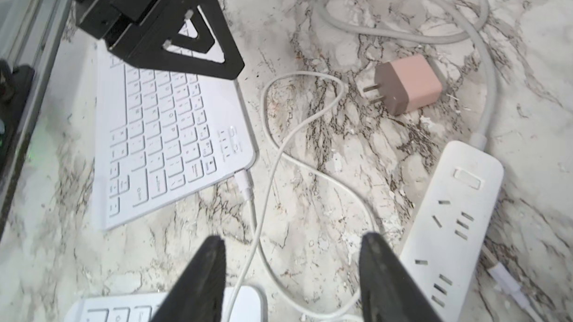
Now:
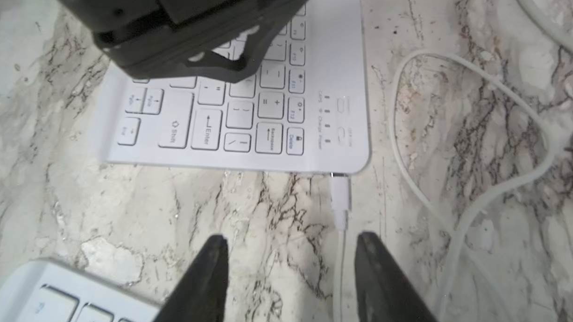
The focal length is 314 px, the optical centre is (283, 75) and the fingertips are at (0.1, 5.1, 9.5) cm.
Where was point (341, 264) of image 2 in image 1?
[254, 219]
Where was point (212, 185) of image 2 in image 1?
[170, 214]
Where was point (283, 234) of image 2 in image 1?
[217, 220]
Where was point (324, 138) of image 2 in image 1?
[226, 155]
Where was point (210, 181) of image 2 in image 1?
[168, 212]
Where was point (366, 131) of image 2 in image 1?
[249, 139]
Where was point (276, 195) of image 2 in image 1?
[208, 201]
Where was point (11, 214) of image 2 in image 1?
[60, 286]
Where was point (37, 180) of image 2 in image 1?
[69, 260]
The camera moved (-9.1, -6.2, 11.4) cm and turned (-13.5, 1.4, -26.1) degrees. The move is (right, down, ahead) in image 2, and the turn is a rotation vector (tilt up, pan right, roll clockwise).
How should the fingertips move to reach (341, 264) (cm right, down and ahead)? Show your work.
Match in image 1: (254, 219)
Lens distortion: small
With the camera's turn undone = (254, 219) rotated by (13.5, -1.4, 26.1) degrees = (208, 113)
Parallax in y = 113 - 264 = -151 px
Pixels from centre = 113 - 75 = 38 px
Depth = (focal length * move down - pixels from centre * move ahead) / parallax = (314 * (-6.2) - 38 * 11.4) / (-151) = (-1946.8 - 433.2) / (-151) = -2380 / (-151) = 15.8 cm
Right of the camera ≈ 2.9 cm
Down from the camera ≈ 8.9 cm
Offset = (right, down, depth) - fingertips = (2.9, 8.9, 15.8) - (0.1, 5.1, 9.5) = (2.8, 3.8, 6.3) cm
Between the fingers? no
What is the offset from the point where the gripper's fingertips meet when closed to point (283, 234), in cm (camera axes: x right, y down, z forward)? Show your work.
Match in image 1: (217, 220)
Lens distortion: small
With the camera's turn undone = (217, 220) rotated by (13.5, -1.4, 26.1) degrees = (176, 99)
Parallax in y = 99 - 234 = -135 px
Pixels from centre = 99 - 75 = 24 px
Depth = (focal length * move down - pixels from centre * move ahead) / parallax = (314 * (-6.2) - 24 * 11.4) / (-135) = (-1946.8 - 273.6) / (-135) = -2220.4 / (-135) = 16.4 cm
Right of the camera ≈ 0.0 cm
Down from the camera ≈ 7.8 cm
Offset = (right, down, depth) - fingertips = (0.0, 7.8, 16.4) - (0.1, 5.1, 9.5) = (-0.1, 2.7, 6.9) cm
Between the fingers? no
